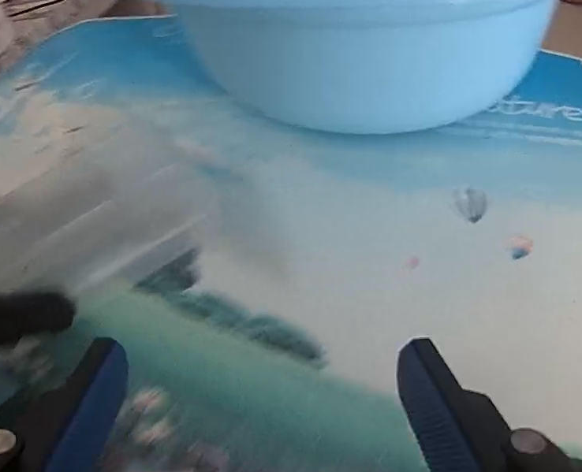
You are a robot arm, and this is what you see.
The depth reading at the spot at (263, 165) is 0.22 m.
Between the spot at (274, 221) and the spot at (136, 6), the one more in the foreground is the spot at (274, 221).
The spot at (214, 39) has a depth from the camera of 0.18 m.
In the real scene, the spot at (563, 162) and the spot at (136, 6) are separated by 1.04 m, point to point.
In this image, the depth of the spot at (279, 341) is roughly 0.16 m.
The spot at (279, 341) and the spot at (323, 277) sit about 0.03 m from each other.
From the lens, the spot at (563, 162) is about 0.20 m away.
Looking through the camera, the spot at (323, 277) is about 0.18 m away.
